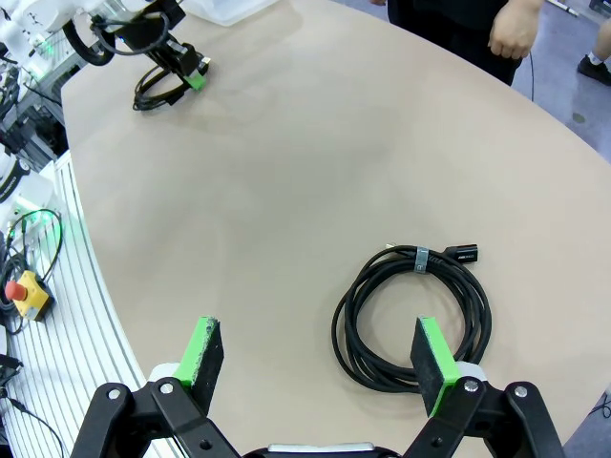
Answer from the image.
in the picture how much farther away the spot at pixel (268,131) is than the spot at pixel (313,210)
Answer in millimetres. A rough figure will do.
68 millimetres
how far away is the spot at pixel (272,108) from the camera in this shot
Answer in millimetres. A rough figure will do.
461 millimetres
What's the difference between how far the spot at pixel (109,158) is and how far the spot at pixel (450,287) is from the camera (millimetres)? A rough figure will do.
201 millimetres
The spot at pixel (108,393): more than 140 millimetres from the lens or not?
no
From the spot at pixel (313,210), how far is the spot at pixel (120,393) (millimetres)? A rough figure will do.
308 millimetres
